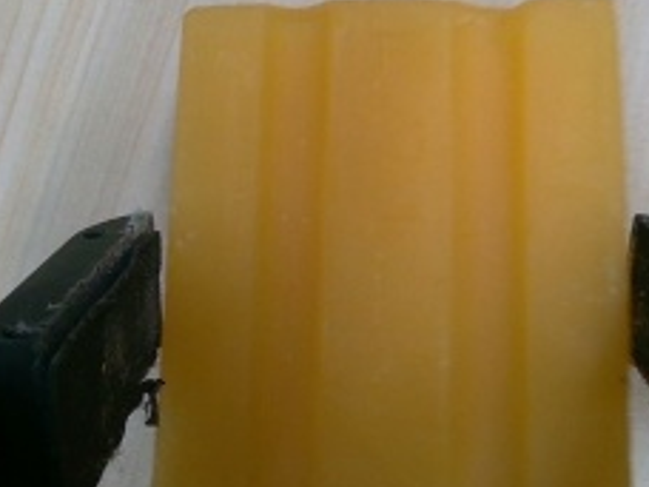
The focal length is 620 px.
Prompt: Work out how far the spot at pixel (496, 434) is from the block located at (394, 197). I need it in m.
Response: 0.033m

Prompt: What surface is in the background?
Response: It is a pale surface with a streaky, wood-like grain.

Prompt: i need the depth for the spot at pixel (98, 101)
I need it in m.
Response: 0.136m

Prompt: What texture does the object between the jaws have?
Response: Lengthwise grooves and ridges.

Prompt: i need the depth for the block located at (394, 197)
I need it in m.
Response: 0.080m

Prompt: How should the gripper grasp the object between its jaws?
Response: Close gently on its two opposite sides.

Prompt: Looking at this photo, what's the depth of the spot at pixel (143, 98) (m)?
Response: 0.135m

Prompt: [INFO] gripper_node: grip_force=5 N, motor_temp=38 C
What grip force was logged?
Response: The logged grip force was 5 N.

